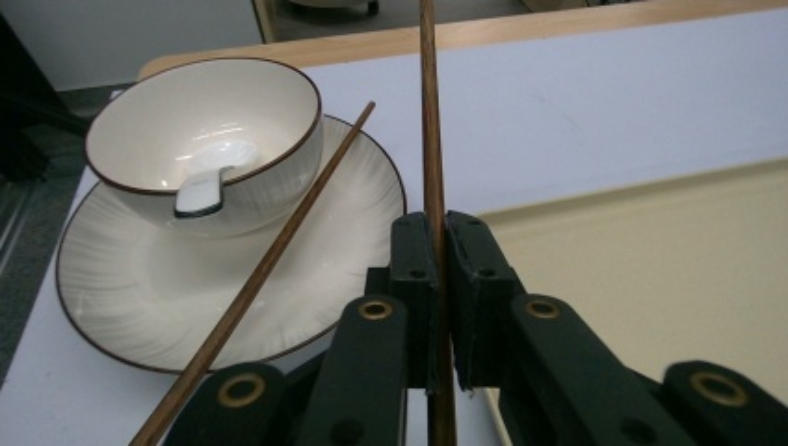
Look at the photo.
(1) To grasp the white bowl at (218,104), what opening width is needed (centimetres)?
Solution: 11.2
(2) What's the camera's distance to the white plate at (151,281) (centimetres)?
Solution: 22.0
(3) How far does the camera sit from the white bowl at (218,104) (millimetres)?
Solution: 243
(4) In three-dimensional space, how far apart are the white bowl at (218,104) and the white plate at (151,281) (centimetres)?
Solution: 11.0
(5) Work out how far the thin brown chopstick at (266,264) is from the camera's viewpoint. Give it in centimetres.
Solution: 19.2
